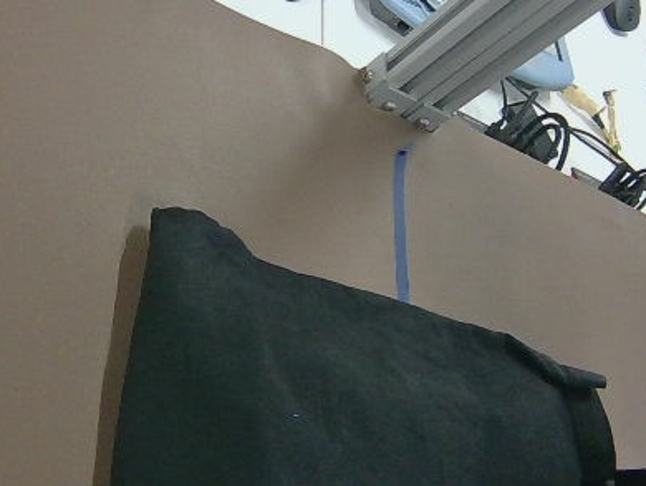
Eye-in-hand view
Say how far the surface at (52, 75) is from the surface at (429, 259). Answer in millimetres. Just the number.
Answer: 272
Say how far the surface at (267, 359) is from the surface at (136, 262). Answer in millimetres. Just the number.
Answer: 84
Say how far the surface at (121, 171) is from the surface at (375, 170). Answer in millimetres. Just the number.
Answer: 189
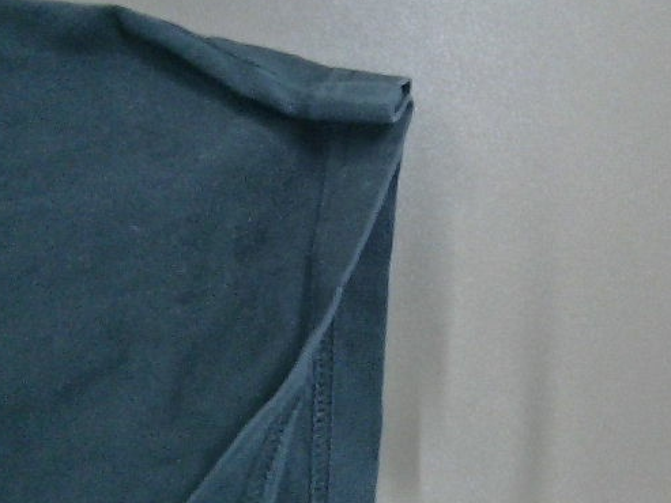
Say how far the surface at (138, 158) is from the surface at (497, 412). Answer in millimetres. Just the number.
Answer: 126
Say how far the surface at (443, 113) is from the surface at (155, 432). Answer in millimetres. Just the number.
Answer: 122
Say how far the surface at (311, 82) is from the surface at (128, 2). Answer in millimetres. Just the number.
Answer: 59
